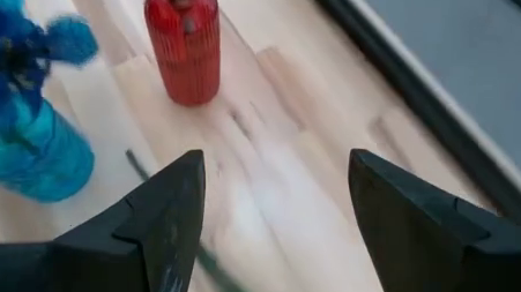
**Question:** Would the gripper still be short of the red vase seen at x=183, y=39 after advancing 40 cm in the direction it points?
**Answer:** Nope

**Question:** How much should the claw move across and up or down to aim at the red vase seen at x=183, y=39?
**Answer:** Left by 5.2 cm; up by 0.7 cm

